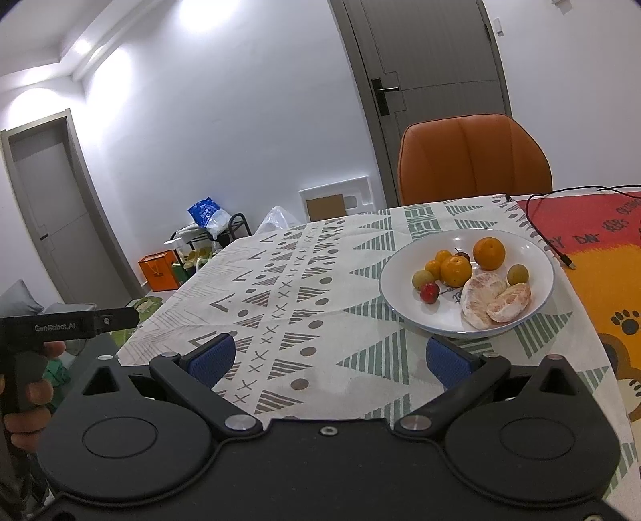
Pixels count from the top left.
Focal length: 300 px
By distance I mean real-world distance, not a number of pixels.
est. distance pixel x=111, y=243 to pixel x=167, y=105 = 1.39 metres.
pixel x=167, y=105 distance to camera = 1.75 metres.
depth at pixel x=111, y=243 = 2.25 metres.
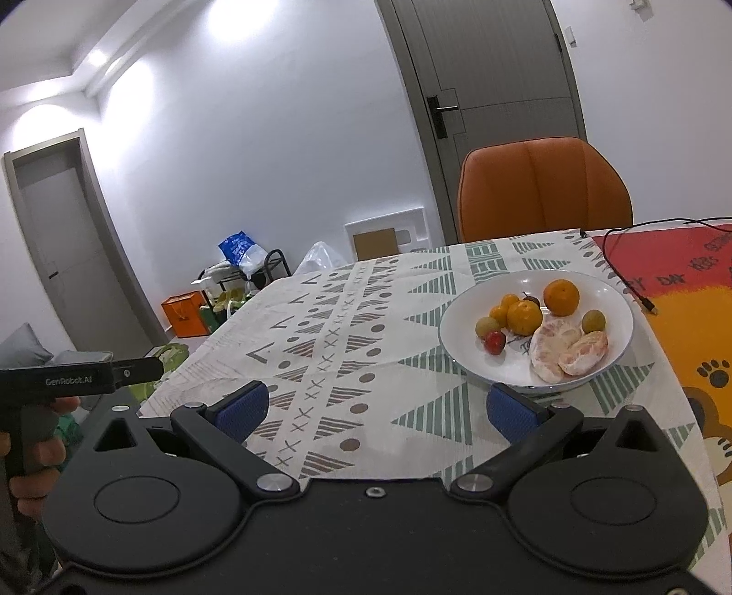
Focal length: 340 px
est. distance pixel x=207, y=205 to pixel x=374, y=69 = 1.38 metres.
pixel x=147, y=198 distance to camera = 2.11 metres.
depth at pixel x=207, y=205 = 2.05 metres.
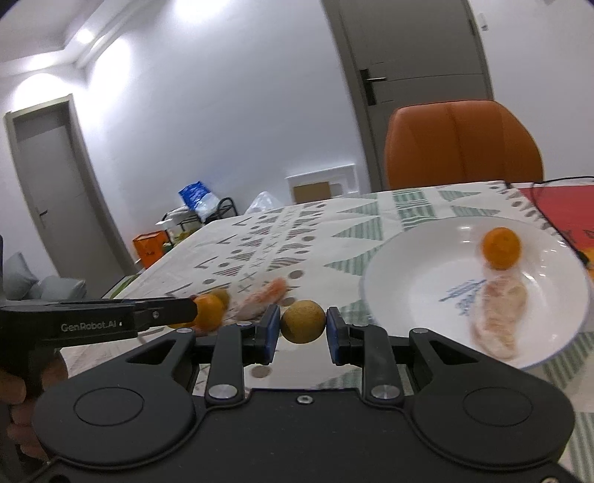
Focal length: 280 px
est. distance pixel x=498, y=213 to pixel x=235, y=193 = 1.87 metres.
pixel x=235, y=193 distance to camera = 1.99 metres.
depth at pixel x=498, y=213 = 0.33 metres.
